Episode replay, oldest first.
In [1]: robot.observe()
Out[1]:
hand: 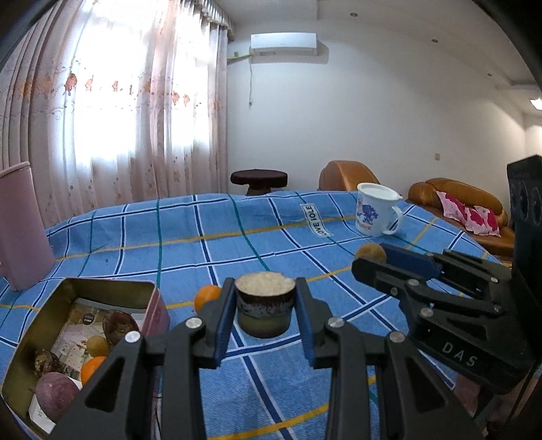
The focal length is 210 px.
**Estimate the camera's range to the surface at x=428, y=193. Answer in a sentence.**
The distance from the camera to the surface at x=428, y=193 is 1850 millimeters.

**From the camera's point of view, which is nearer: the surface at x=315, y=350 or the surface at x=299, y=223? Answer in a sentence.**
When the surface at x=315, y=350 and the surface at x=299, y=223 are compared by distance to the camera, the closer is the surface at x=315, y=350.

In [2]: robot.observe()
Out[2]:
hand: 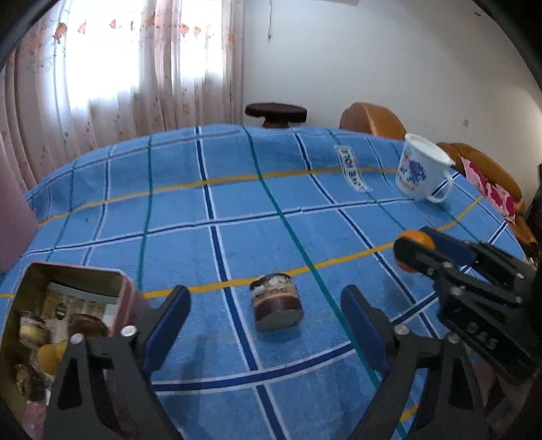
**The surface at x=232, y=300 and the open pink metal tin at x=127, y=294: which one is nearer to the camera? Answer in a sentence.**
In the comparison between the surface at x=232, y=300 and the open pink metal tin at x=127, y=294, the closer to the camera is the open pink metal tin at x=127, y=294.

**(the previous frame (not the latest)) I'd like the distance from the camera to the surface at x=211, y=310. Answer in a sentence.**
Along the camera's viewing axis, the surface at x=211, y=310 is 87 millimeters out.

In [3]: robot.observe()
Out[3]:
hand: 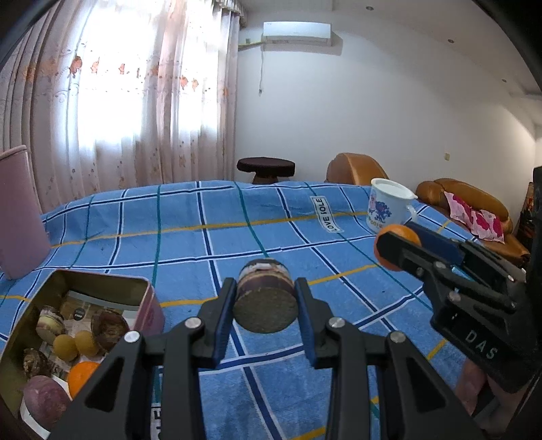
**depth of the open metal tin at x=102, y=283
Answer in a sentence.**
The open metal tin at x=102, y=283 lies at roughly 161 millimeters from the camera.

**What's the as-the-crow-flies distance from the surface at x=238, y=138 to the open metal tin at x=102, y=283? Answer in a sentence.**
A straight line from the surface at x=238, y=138 to the open metal tin at x=102, y=283 would be 2523 millimeters long.

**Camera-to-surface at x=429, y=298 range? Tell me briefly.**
The depth of the surface at x=429, y=298 is 79 millimeters.

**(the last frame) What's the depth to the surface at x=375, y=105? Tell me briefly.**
The surface at x=375, y=105 is at a depth of 1856 millimeters.

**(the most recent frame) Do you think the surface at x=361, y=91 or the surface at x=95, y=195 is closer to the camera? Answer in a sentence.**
When the surface at x=361, y=91 and the surface at x=95, y=195 are compared by distance to the camera, the closer is the surface at x=95, y=195.

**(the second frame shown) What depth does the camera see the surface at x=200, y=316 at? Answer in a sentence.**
The z-distance from the camera to the surface at x=200, y=316 is 142 millimeters.

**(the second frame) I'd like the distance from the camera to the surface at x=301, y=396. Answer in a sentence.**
The camera is separated from the surface at x=301, y=396 by 101 millimeters.

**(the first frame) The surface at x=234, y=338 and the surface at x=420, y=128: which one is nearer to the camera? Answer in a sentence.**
Of the surface at x=234, y=338 and the surface at x=420, y=128, the one in front from the camera's view is the surface at x=234, y=338.

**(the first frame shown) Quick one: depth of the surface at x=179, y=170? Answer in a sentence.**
Along the camera's viewing axis, the surface at x=179, y=170 is 1585 millimeters out.

